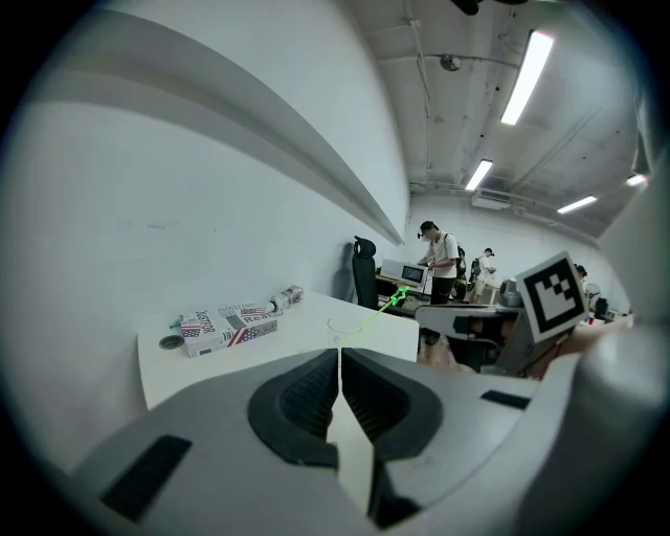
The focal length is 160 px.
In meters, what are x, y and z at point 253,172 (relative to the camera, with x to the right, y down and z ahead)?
(-0.316, -0.367, 0.512)

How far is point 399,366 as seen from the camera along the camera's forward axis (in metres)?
0.075

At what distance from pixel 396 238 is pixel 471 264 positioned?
2.435m

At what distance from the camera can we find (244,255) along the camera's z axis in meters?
0.541

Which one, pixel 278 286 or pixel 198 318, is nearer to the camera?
pixel 198 318

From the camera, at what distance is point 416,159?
2838 mm

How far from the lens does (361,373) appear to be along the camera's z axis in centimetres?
8.1

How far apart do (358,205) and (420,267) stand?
1.083 meters

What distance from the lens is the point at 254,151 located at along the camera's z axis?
1.610ft

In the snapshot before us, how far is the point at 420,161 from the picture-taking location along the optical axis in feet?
9.407

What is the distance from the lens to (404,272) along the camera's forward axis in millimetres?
1960

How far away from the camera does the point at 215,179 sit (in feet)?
1.300

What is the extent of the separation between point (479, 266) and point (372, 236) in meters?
3.275

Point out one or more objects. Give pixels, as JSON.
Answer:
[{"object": "cup", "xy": [340, 329]}]

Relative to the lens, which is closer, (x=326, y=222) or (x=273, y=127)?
(x=273, y=127)

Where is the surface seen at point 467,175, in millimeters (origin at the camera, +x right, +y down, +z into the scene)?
(3239, -2288, 2903)

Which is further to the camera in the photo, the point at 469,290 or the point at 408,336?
the point at 469,290

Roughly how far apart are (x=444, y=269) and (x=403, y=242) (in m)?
2.337
